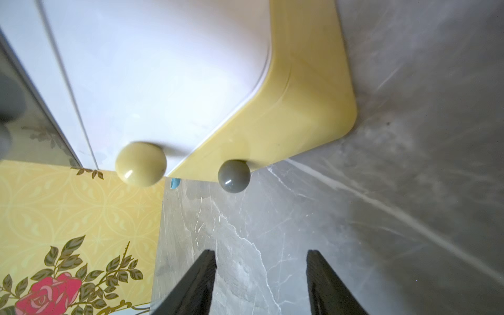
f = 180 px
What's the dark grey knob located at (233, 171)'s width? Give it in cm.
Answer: 2.8
